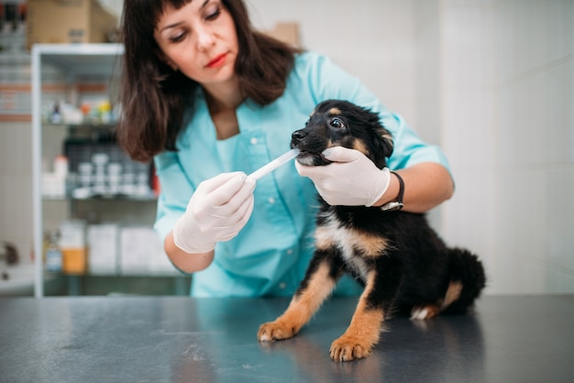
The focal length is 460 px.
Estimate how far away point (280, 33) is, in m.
2.949
